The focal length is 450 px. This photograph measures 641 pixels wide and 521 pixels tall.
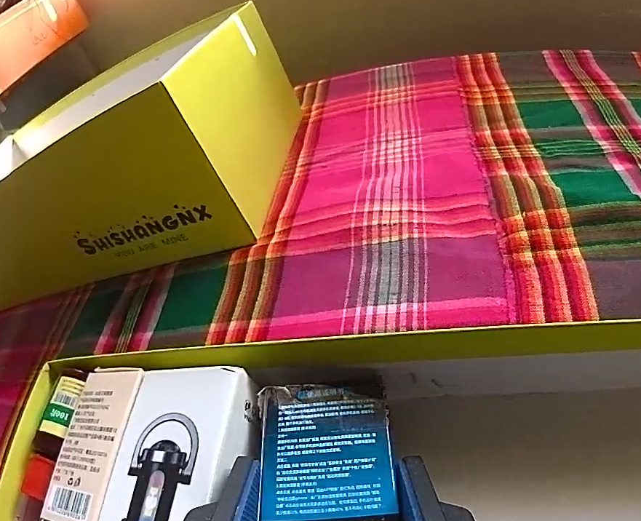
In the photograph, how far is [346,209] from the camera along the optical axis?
0.707 feet

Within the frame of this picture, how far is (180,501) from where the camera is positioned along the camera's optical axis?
105 millimetres

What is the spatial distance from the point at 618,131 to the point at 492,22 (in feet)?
0.76

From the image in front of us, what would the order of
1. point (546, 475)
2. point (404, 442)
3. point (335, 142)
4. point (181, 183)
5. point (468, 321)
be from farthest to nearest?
1. point (335, 142)
2. point (181, 183)
3. point (468, 321)
4. point (404, 442)
5. point (546, 475)

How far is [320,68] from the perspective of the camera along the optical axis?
0.46m

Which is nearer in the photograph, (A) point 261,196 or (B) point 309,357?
(B) point 309,357

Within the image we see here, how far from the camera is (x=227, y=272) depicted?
0.22m

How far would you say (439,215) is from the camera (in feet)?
0.65

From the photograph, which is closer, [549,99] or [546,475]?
[546,475]

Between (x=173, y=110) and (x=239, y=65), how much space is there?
0.07 meters

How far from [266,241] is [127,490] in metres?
0.14

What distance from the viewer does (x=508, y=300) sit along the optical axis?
15.4 cm

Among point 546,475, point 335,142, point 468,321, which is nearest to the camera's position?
point 546,475

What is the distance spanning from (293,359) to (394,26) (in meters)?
0.39

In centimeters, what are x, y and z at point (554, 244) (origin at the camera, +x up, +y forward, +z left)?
(1.0, 16.6, -9.4)

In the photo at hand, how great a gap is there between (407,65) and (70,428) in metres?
0.32

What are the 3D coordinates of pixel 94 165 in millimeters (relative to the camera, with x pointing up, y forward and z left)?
(50, 195, 107)

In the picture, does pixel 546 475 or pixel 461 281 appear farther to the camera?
pixel 461 281

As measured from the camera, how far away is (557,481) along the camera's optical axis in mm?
103

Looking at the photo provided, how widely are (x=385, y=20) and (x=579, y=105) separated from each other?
0.24 meters

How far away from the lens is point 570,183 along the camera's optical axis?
0.610ft

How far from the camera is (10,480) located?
0.14 m

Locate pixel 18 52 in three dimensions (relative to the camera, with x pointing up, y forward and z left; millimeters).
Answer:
(233, 351, 304)
